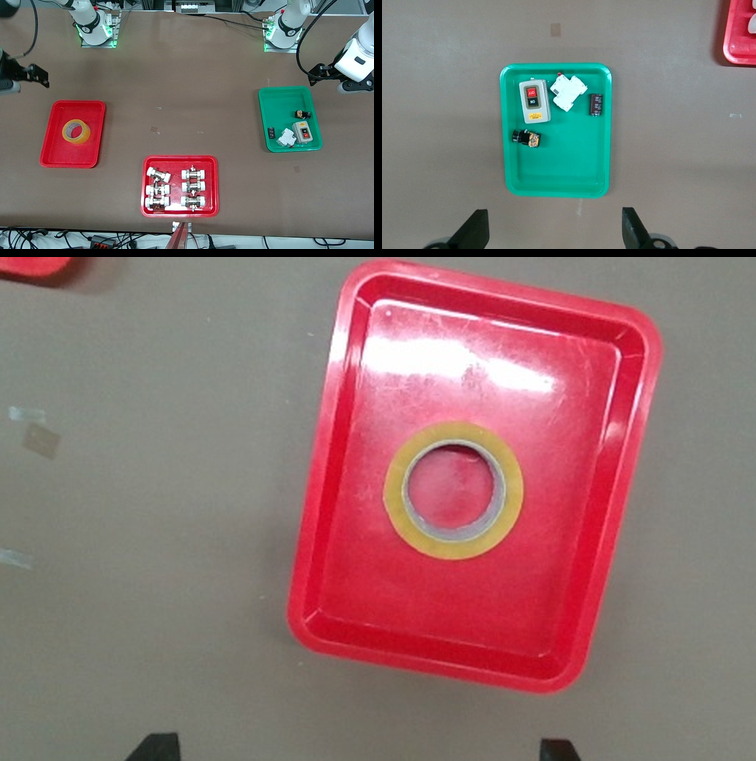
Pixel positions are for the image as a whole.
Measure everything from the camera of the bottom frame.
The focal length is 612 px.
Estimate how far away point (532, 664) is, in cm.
54.8
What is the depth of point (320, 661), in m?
0.563
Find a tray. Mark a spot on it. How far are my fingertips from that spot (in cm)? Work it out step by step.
Where the fingertips would meet: pixel (365, 752), depth ≈ 16.4 cm
Tray: pixel (434, 607), depth ≈ 55.3 cm
Forward = object depth - fingertip depth = 55.3 - 16.4 = 38.9 cm
Right of the fingertips ≈ 3.6 cm
Down from the fingertips ≈ 1.0 cm
Distance = √(forward² + right² + down²) = √(38.9² + 3.6² + 1.0²) = 39.1 cm
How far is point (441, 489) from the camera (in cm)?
53.5
